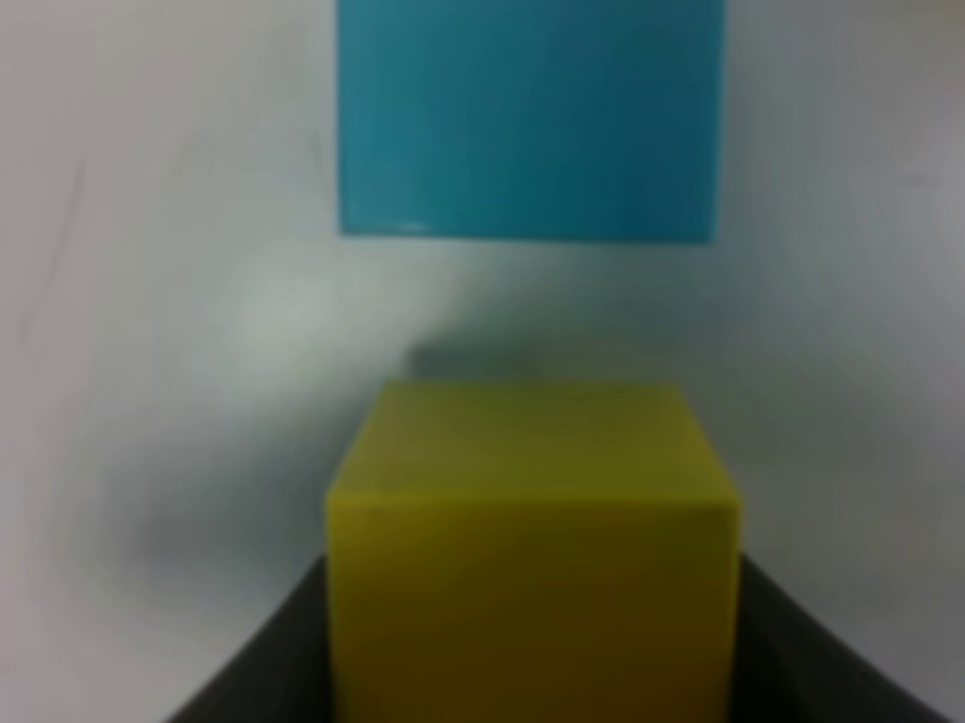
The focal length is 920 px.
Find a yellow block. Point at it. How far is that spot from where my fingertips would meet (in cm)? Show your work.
Where the fingertips would meet: pixel (504, 591), depth ≈ 12.0 cm
Yellow block: pixel (534, 535), depth ≈ 9.5 cm
Forward = object depth − fingertip depth = 9.5 − 12.0 = -2.5 cm
Right of the fingertips ≈ 0.3 cm
Down from the fingertips ≈ -1.2 cm
Total distance = √(forward² + right² + down²) = √((-2.5)² + 0.3² + (-1.2)²) = 2.8 cm
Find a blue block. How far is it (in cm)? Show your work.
Location: (517, 119)
Edges: (340, 120), (718, 120)
Span in pixels = 718 − 340 = 378 px
Physical span ≈ 3.8 cm
Distance from the camera = focal length × physical span / span in pixels = 920 × 3.8 / 378 = 9.2 cm
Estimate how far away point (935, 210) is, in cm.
13.6
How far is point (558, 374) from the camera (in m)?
0.14
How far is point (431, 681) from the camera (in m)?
0.10
